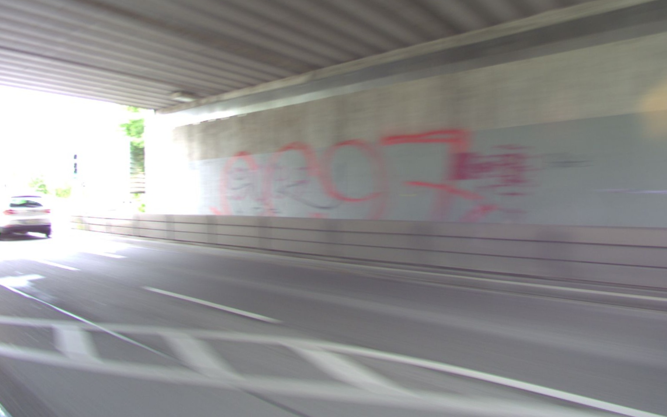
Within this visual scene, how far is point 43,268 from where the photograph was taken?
939cm

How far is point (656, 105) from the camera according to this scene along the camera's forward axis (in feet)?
24.0

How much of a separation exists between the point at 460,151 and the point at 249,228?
522cm

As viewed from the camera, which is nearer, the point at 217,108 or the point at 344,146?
the point at 344,146

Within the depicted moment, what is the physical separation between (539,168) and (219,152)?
414 inches

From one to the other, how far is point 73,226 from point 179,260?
10.9 metres

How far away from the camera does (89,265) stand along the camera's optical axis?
971 centimetres

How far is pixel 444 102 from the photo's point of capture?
9.78 metres

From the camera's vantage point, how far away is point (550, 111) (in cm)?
838

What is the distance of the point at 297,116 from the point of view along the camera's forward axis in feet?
42.0

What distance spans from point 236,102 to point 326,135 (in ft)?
14.5

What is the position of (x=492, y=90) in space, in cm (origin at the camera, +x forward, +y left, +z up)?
(907, -336, 241)

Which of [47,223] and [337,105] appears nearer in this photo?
[337,105]

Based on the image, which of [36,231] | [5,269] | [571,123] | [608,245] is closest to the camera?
[608,245]

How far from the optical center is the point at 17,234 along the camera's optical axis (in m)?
14.5

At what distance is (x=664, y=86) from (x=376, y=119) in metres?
5.83

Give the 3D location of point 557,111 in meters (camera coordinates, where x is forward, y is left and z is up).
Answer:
(8.32, -4.32, 1.82)

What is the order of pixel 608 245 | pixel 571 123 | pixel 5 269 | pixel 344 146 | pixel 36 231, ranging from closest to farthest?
pixel 608 245
pixel 571 123
pixel 5 269
pixel 344 146
pixel 36 231

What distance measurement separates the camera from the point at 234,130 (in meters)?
14.7

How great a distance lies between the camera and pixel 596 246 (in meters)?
5.89

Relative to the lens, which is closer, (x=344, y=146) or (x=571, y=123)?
(x=571, y=123)

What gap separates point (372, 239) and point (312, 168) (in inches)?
186

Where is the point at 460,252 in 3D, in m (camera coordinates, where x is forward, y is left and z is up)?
(7.16, -2.07, -0.70)
